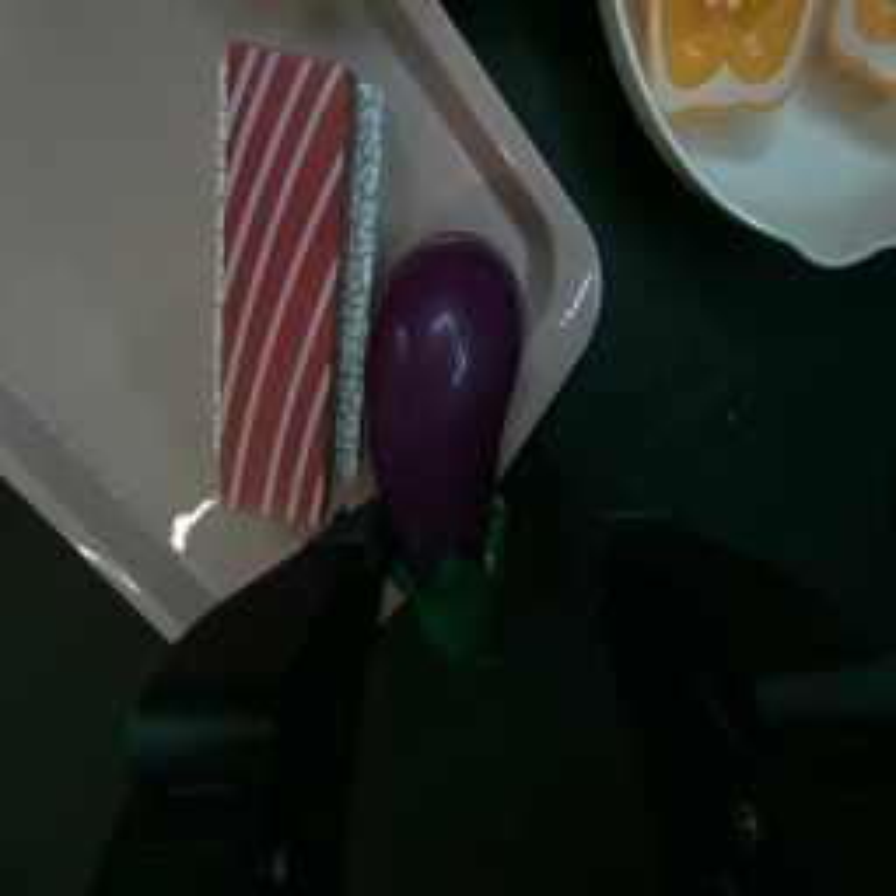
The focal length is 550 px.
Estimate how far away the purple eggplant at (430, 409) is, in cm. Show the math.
Physical size ≈ 3.2 cm
Edges: (365, 401), (500, 418)
Size in the image = √((500 - 365)² + (418 - 401)²) = 136 px
Distance = focal length · physical size / size in the image = 550 · 3.2 / 136 = 12.9 cm
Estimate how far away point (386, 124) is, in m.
0.133
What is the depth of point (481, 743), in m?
0.188
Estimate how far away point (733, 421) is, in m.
0.165
